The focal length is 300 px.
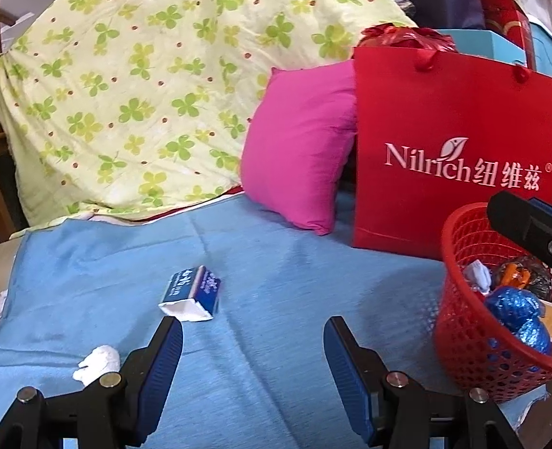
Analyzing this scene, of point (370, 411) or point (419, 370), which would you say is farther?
point (419, 370)

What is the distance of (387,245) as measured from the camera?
1.525ft

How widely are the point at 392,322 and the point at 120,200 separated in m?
0.821

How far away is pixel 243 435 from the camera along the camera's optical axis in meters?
0.228

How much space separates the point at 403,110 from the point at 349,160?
0.861ft

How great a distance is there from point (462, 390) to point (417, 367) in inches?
2.44

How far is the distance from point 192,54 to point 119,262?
2.565 feet

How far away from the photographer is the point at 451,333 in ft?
0.794

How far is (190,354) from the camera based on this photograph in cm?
32.9

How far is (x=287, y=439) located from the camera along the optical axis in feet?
0.726

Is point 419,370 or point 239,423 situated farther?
point 419,370

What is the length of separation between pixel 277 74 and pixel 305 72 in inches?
5.55

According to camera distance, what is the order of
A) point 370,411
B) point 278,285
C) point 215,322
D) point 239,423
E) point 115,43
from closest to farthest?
point 370,411, point 239,423, point 215,322, point 278,285, point 115,43

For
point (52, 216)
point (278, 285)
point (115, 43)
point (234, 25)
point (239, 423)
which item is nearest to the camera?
point (239, 423)

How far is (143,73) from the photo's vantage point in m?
0.884

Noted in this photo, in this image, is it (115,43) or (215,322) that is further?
(115,43)

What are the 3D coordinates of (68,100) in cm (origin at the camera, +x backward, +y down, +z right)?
(-79.7, -46.3, -72.5)

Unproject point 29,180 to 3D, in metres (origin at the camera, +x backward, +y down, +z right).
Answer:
(-0.821, -0.190, -0.922)

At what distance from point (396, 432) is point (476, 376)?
0.785ft

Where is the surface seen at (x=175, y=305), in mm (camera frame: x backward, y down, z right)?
(-371, 109, -135)

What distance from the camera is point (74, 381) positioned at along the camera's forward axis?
28.9 cm

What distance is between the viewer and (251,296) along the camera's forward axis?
418mm

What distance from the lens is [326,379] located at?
28.0 centimetres
